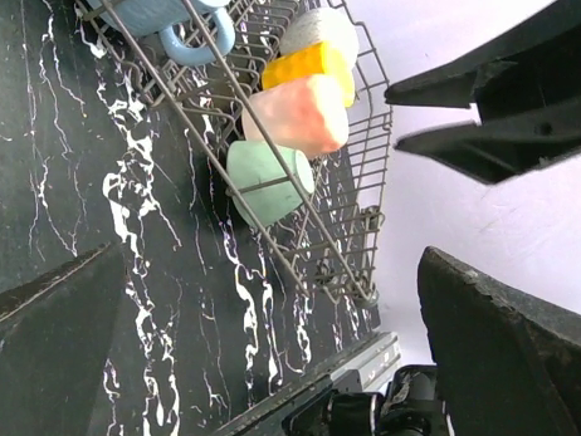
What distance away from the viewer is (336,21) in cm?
61.5

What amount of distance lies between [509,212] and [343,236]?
0.871 ft

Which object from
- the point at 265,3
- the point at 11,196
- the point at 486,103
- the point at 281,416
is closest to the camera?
the point at 11,196

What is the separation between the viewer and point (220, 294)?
1.488 feet

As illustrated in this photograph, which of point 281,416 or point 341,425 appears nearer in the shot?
point 281,416

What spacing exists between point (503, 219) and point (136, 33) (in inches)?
23.97

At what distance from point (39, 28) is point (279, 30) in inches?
16.01

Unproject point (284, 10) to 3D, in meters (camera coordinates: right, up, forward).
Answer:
(-0.008, 0.304, 0.707)

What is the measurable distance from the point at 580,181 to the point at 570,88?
1.679 ft

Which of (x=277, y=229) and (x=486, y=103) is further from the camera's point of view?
(x=277, y=229)

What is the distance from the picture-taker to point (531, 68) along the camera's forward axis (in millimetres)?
284

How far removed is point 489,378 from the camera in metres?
0.100

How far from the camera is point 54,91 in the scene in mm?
328

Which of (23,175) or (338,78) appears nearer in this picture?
(23,175)

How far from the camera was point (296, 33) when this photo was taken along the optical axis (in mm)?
621

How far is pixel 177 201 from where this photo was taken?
0.423m

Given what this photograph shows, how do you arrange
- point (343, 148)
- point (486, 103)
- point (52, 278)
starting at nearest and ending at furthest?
point (52, 278) < point (486, 103) < point (343, 148)

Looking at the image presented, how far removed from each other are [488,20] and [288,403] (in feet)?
2.137

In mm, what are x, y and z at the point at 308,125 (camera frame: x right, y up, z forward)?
(18, 92, 487)

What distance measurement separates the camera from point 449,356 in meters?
0.124

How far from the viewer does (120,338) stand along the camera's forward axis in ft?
1.126

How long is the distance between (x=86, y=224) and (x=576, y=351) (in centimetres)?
31.8

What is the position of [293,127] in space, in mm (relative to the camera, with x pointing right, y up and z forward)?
(3, 91, 490)
